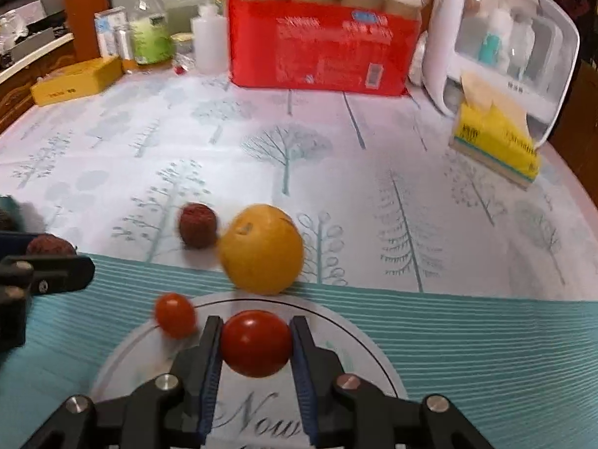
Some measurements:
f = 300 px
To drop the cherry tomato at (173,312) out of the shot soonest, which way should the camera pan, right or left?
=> right
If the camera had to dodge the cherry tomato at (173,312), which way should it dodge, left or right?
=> right
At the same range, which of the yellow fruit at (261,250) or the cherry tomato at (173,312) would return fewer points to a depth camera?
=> the cherry tomato
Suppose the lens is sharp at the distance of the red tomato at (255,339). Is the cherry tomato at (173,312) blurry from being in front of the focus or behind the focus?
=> behind the focus
